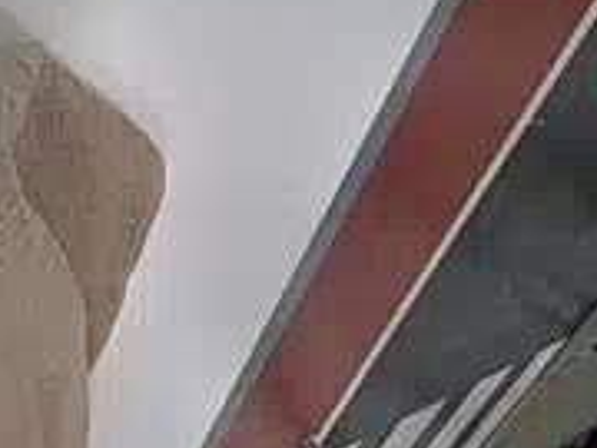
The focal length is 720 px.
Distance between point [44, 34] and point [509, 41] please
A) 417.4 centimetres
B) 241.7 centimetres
B)
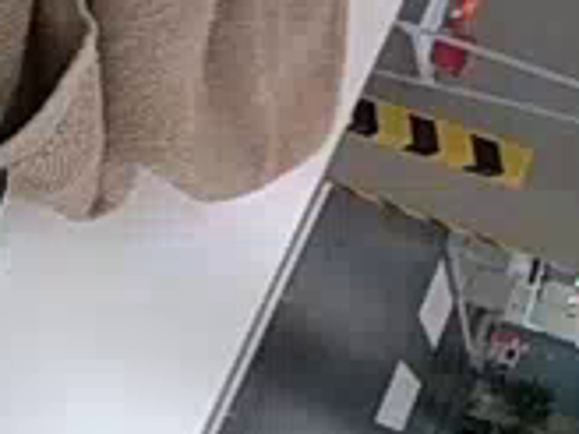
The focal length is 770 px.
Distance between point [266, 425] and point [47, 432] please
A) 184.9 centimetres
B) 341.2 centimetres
B)
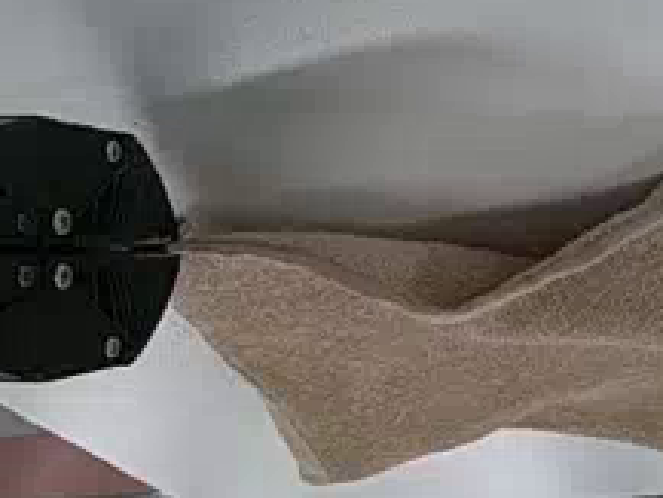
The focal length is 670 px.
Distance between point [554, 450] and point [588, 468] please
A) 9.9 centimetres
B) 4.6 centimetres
B)
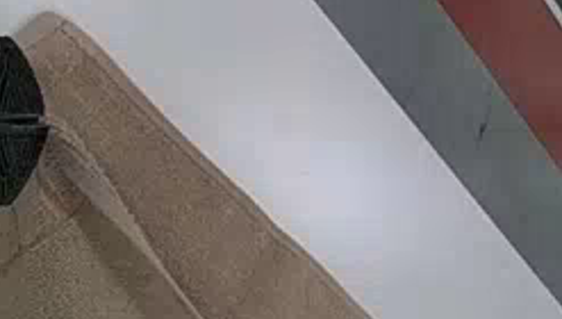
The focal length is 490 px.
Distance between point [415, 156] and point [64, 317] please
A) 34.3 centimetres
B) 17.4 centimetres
A)
